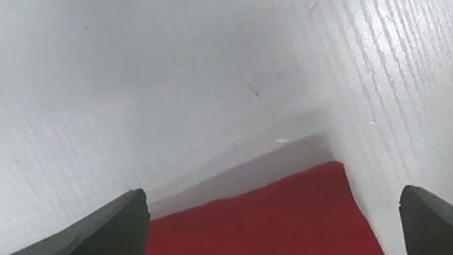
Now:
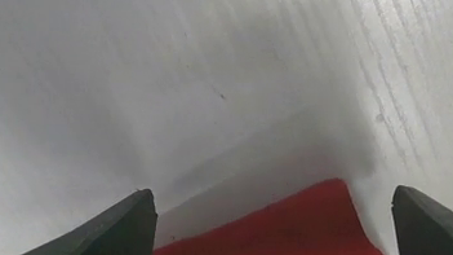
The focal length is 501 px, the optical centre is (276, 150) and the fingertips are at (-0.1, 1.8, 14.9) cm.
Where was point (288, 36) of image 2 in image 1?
[307, 53]
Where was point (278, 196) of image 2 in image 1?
[290, 171]
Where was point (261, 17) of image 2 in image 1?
[288, 38]
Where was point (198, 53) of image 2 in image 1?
[240, 61]
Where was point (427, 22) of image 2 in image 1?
[410, 50]
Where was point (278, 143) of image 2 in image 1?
[294, 131]
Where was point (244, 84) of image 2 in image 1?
[273, 86]
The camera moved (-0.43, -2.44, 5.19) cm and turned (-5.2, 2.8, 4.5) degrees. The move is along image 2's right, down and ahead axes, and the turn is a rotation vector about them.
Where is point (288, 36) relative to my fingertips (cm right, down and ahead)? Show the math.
Same point in image 1: (307, 53)
Lens distortion: small
With the camera's turn undone = (307, 53) rotated by (5.2, -2.8, -4.5) degrees = (273, 4)
Parallax in y = 4 - 36 = -32 px
Pixels from centre = 4 - 150 = -146 px
Depth = (focal length · move down - pixels from centre · move ahead) / parallax = (501 · (-2.44) - (-146) · 5.19) / (-32) = (-1222.44 - (-757.74)) / (-32) = -464.7 / (-32) = 14.5 cm
Right of the camera = (x - centre x) · depth / focal length = (288 - 276) · 14.5 / 501 = 0.3 cm
Down from the camera = (y - centre y) · depth / focal length = (36 - 150) · 14.5 / 501 = -3.3 cm
Offset = (right, down, depth) - fingertips = (0.3, -3.3, 14.5) - (-0.1, 1.8, 14.9) = (0.4, -5.1, -0.4) cm
Between the fingers? no
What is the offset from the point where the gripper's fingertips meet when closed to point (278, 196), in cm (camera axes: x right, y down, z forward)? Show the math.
Same point in image 1: (290, 171)
Lens distortion: small
With the camera's turn undone = (290, 171) rotated by (5.2, -2.8, -4.5) degrees = (265, 125)
Parallax in y = 125 - 196 = -71 px
Pixels from centre = 125 - 150 = -25 px
Depth = (focal length · move down - pixels from centre · move ahead) / parallax = (501 · (-2.44) - (-25) · 5.19) / (-71) = (-1222.44 - (-129.75)) / (-71) = -1092.69 / (-71) = 15.4 cm
Right of the camera = (x - centre x) · depth / focal length = (278 - 276) · 15.4 / 501 = 0.1 cm
Down from the camera = (y - centre y) · depth / focal length = (196 - 150) · 15.4 / 501 = 1.4 cm
Offset = (right, down, depth) - fingertips = (0.1, 1.4, 15.4) - (-0.1, 1.8, 14.9) = (0.2, -0.4, 0.5) cm
Between the fingers? maybe
